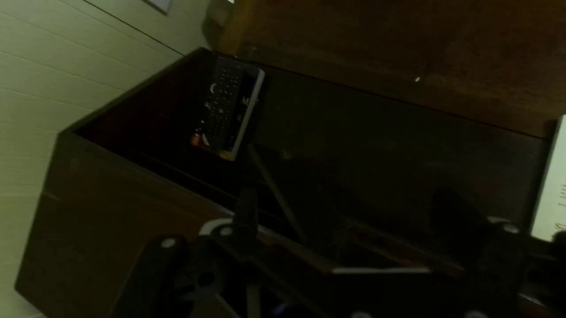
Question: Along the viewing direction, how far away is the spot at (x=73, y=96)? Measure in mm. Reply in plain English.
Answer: From the viewpoint of this photo, the spot at (x=73, y=96) is 774 mm away.

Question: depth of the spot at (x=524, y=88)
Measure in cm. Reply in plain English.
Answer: The range from the camera to the spot at (x=524, y=88) is 49.0 cm.

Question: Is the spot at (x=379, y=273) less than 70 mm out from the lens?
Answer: no

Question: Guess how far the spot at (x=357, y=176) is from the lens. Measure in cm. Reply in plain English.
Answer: In this image, the depth of the spot at (x=357, y=176) is roughly 57.5 cm.

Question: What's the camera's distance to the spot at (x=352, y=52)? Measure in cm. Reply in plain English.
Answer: The estimated depth of the spot at (x=352, y=52) from the camera is 59.1 cm.

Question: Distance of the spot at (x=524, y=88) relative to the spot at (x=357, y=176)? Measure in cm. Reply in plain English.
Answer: The real-world distance between the spot at (x=357, y=176) and the spot at (x=524, y=88) is approximately 28.3 cm.

